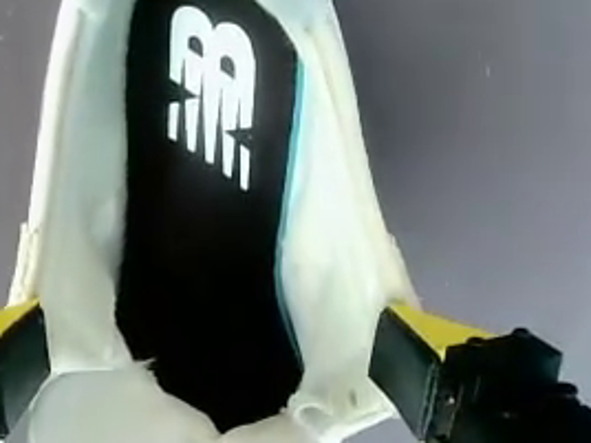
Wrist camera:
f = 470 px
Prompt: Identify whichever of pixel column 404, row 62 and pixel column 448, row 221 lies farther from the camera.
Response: Pixel column 448, row 221

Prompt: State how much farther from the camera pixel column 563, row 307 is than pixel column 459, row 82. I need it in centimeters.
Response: Roughly 6.4 cm

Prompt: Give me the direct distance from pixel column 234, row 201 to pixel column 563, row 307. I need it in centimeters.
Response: Roughly 22.7 cm

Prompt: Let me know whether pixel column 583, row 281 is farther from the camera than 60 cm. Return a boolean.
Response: False

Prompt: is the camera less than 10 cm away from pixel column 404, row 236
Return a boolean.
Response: False

